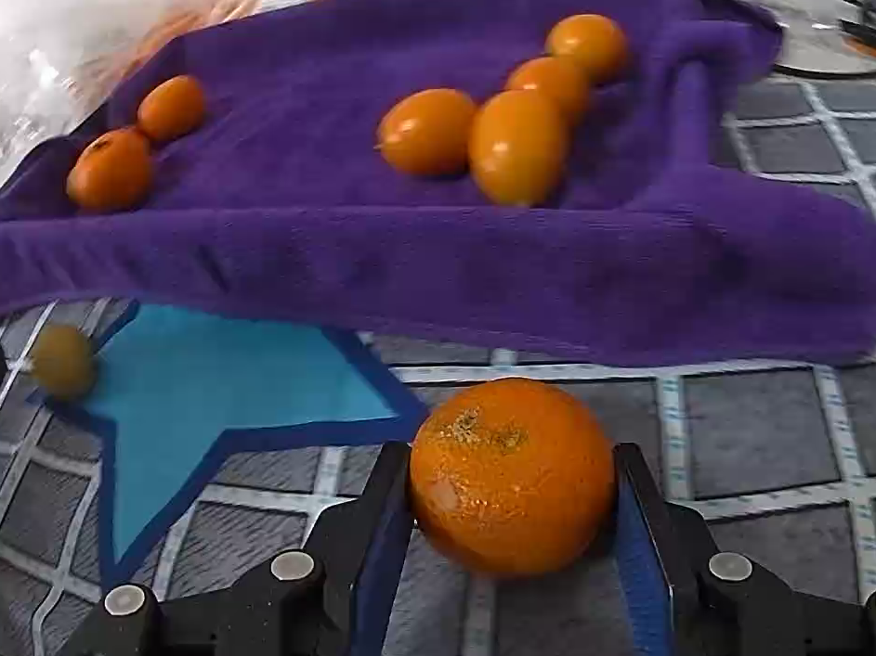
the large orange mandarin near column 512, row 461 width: 3.8 cm
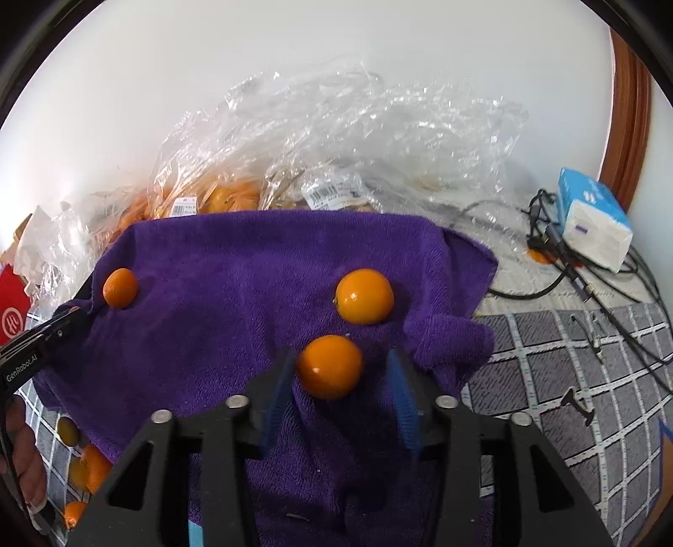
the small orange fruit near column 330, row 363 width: 3.0 cm
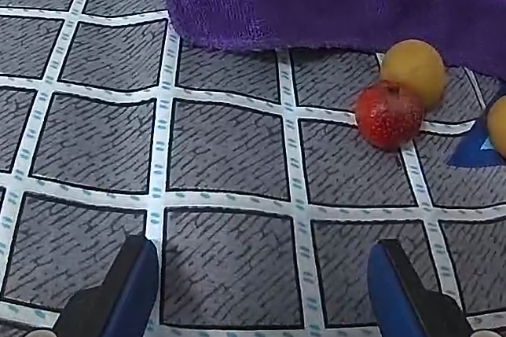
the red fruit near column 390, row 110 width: 2.3 cm
